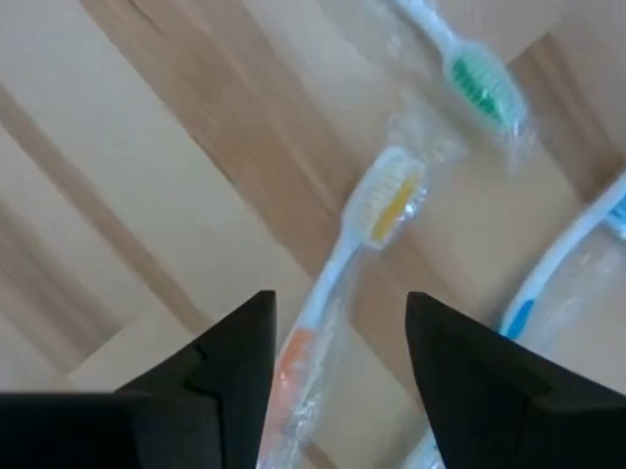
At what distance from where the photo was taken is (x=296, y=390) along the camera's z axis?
142 mm

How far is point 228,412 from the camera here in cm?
6.3

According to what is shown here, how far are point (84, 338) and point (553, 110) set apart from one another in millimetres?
169

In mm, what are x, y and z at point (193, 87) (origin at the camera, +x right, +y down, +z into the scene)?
(-37, -45, 129)

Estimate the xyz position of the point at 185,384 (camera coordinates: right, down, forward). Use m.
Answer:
(-0.018, 0.022, 0.060)

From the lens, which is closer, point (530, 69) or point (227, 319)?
point (227, 319)

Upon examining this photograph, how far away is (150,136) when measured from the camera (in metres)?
0.130

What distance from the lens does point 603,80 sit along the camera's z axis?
13.7 centimetres

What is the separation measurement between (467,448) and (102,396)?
6.5cm

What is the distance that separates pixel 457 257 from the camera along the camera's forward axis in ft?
0.461

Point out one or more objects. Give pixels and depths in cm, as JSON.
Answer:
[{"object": "yellow-bristled brush", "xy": [343, 266], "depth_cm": 13.9}, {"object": "green-bristled brush", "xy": [474, 76], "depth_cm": 12.7}]

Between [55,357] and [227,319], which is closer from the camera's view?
[227,319]

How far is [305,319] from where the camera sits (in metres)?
0.140

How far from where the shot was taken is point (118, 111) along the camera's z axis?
0.420 ft

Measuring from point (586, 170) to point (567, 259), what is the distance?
3.0cm

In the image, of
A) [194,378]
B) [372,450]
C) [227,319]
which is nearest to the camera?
[194,378]

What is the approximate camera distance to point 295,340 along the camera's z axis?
0.460 ft

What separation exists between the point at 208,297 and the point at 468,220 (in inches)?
3.49
